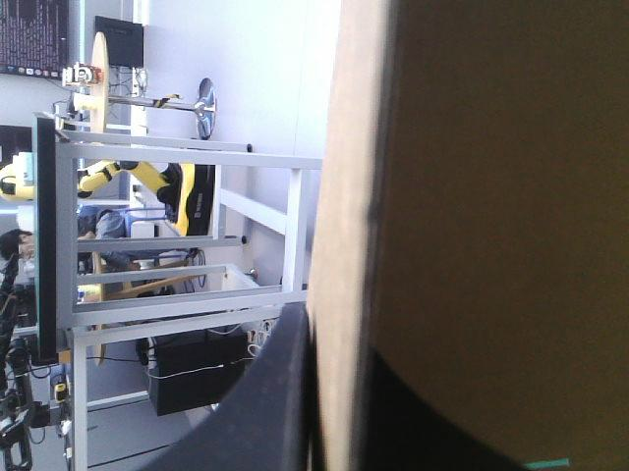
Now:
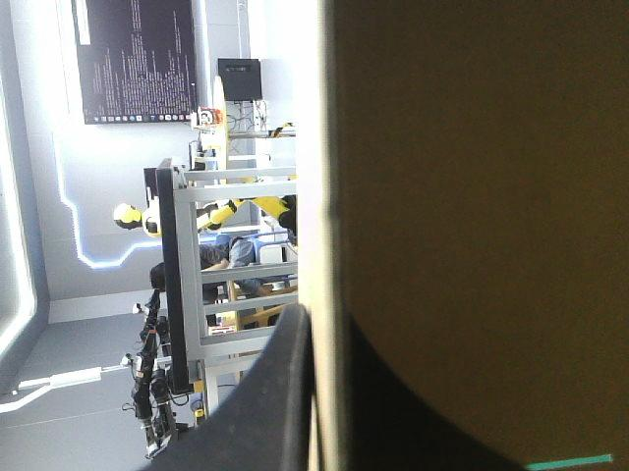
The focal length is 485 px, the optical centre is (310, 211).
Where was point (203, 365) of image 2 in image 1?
[73, 335]
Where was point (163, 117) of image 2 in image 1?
[24, 70]
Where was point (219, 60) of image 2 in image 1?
[97, 17]
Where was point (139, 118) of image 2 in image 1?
out of view
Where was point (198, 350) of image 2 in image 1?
[69, 318]
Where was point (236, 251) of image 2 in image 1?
[104, 224]
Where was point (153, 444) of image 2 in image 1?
[7, 418]
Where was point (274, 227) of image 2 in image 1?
[147, 203]
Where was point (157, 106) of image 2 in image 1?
[17, 57]
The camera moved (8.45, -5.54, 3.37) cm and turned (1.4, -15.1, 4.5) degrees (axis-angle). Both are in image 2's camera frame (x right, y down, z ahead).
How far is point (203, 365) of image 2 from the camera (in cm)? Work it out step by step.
In image 1: (73, 335)
Lens distortion: small
Corrected for the turn = (73, 335) rotated by (-1.4, 15.1, -4.5) degrees = (225, 349)
Shift in x = 225 − 203 = 22 px
Pixels from centre = 225 − 310 = -85 px
Depth = (focal length × move right − pixels from centre × move ahead) / shift = (485 × 8.45 − (-85) × 3.37) / 22 = (4098.25 − (-286.45)) / 22 = 4384.7 / 22 = 199.3 cm
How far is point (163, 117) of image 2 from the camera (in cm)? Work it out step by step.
In image 1: (24, 70)
Lens distortion: small
Corrected for the turn = (24, 70) rotated by (-1.4, 15.1, -4.5) degrees = (169, 113)
Shift in x = 169 − 163 = 6 px, too small to triangulate
Estimated depth ≈ 592.1 cm
